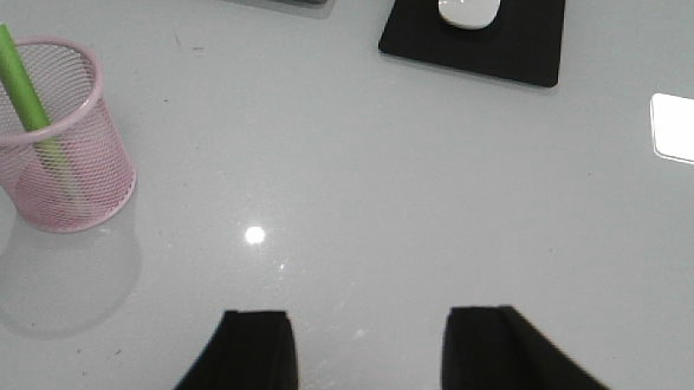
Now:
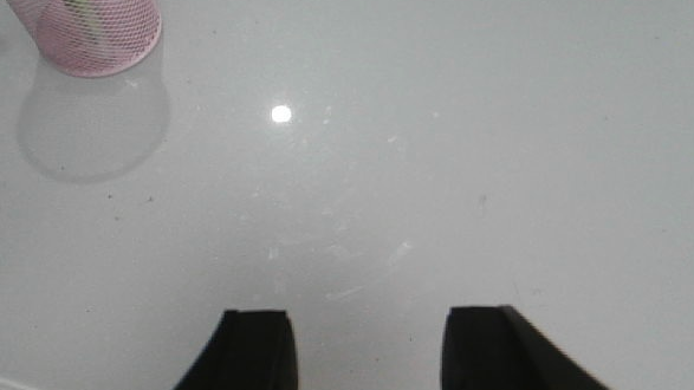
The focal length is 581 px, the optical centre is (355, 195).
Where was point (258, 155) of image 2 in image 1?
[226, 299]
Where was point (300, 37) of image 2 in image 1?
[266, 184]
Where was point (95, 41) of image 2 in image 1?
[71, 201]
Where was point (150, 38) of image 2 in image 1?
[124, 193]
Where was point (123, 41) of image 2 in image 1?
[98, 199]
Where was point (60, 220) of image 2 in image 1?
[29, 378]
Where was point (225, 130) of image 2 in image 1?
[194, 277]
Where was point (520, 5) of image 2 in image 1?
[464, 147]
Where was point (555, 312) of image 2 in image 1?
out of view
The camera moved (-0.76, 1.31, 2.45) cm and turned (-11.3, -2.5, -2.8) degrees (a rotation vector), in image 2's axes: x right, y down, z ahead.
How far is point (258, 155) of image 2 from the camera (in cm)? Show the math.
Same point in image 1: (226, 299)
Lens distortion: small
Without the rotation = (226, 299) rotated by (11.3, 2.5, 2.8) degrees = (252, 177)
Parallax in y = 177 - 155 = 22 px
Pixels from centre = 177 - 195 = -18 px
Depth = (focal length × move down - pixels from centre × move ahead) / parallax = (581 × 1.31 - (-18) × 2.45) / 22 = (761.11 - (-44.1)) / 22 = 805.21 / 22 = 36.6 cm
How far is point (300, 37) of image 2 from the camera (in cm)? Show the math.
Same point in image 1: (266, 184)
Lens distortion: small
Without the rotation = (266, 184) rotated by (11.3, 2.5, 2.8) degrees = (294, 64)
Parallax in y = 64 - 37 = 27 px
Pixels from centre = 64 - 195 = -131 px
Depth = (focal length × move down - pixels from centre × move ahead) / parallax = (581 × 1.31 - (-131) × 2.45) / 27 = (761.11 - (-320.95)) / 27 = 1082.06 / 27 = 40.1 cm
